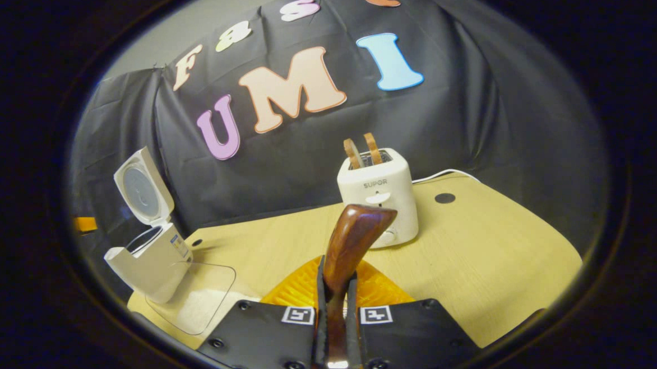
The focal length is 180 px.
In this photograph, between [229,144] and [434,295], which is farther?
[229,144]

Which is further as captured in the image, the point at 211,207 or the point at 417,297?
the point at 211,207

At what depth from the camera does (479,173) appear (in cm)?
47.0

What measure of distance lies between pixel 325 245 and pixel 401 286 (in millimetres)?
200

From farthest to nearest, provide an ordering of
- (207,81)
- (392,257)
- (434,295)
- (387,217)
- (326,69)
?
(207,81), (326,69), (392,257), (434,295), (387,217)

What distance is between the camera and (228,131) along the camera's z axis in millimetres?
655

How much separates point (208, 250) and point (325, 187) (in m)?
0.51

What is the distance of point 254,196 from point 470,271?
2.529 feet

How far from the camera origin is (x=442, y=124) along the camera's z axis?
47.1 centimetres

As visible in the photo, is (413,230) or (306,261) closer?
(413,230)

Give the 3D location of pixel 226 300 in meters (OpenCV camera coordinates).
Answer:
(-0.206, 0.258, 0.238)

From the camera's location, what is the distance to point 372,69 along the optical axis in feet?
1.60

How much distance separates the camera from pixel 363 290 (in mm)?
88

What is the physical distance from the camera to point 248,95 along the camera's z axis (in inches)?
23.30

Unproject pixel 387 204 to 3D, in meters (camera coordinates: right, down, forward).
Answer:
(0.088, 0.033, 0.257)

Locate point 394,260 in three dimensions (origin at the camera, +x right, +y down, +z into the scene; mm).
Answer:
(110, 147, 265)

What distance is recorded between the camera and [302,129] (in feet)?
2.00

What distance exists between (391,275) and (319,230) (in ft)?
0.79

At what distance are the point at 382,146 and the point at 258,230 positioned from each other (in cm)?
51.1

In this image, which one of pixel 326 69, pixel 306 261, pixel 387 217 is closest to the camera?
pixel 387 217

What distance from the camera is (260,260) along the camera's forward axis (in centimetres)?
37.2

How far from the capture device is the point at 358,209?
3.53 inches

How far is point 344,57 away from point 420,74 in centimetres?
27.8
